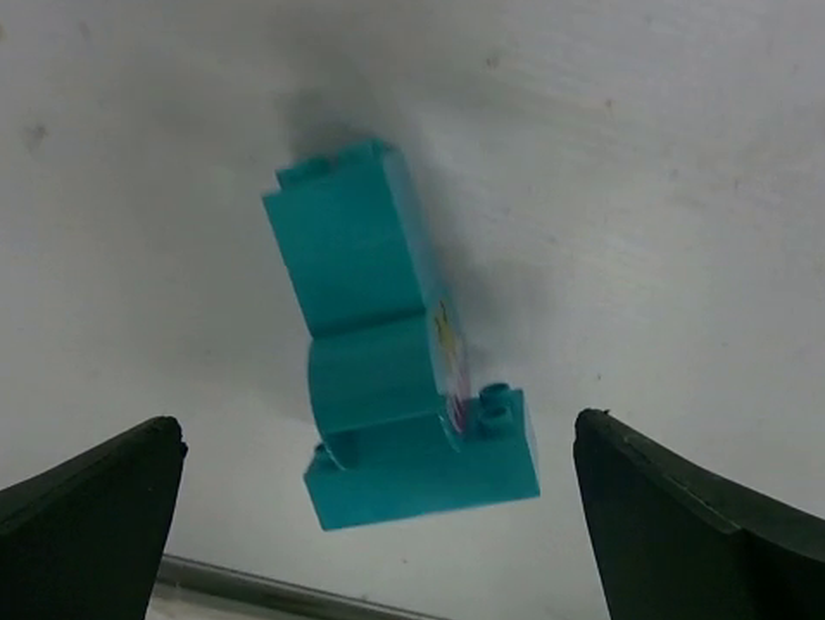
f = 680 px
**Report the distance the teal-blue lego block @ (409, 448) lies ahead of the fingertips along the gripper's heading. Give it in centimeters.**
around 1.3 cm

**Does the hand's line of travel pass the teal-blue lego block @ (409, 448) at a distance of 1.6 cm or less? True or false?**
false

